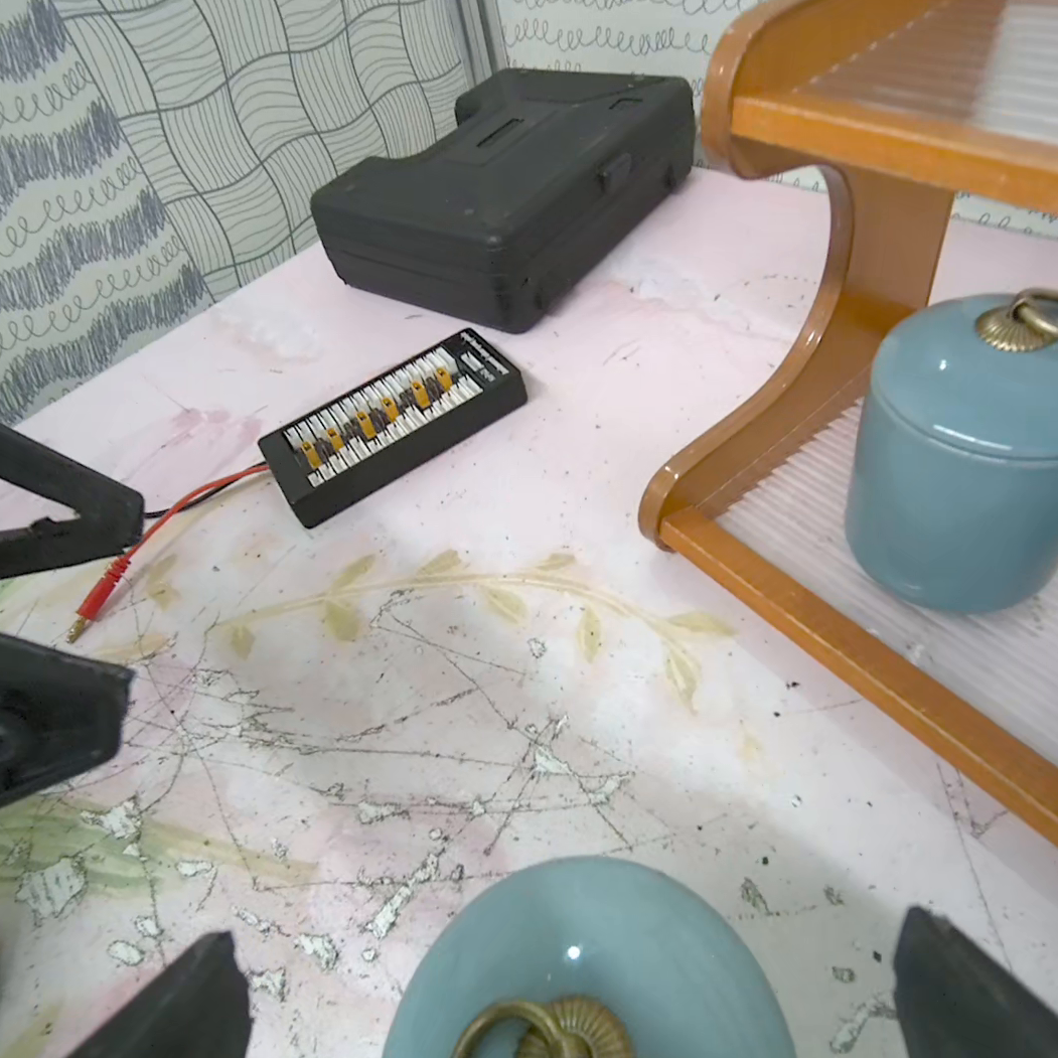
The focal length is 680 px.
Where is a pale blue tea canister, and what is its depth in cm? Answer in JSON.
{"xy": [591, 1054], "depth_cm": 11.8}
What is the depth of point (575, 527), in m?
0.329
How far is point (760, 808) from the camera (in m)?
0.235
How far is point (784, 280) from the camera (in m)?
0.424
